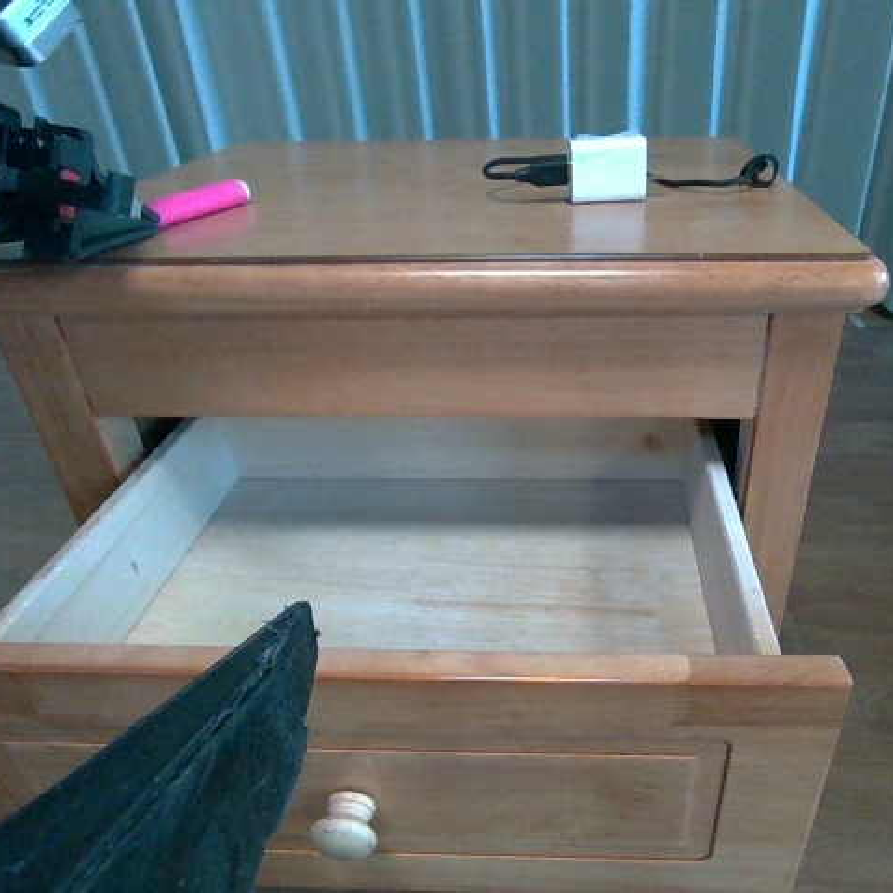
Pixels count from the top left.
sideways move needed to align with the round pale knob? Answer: Left by 8.4 centimetres
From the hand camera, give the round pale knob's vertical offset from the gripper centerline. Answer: Down by 19.4 centimetres
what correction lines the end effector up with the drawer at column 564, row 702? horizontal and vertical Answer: Left by 0.2 centimetres, then down by 13.6 centimetres
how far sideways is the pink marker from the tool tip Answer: Left by 22.4 centimetres
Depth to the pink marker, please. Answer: 42.5 centimetres
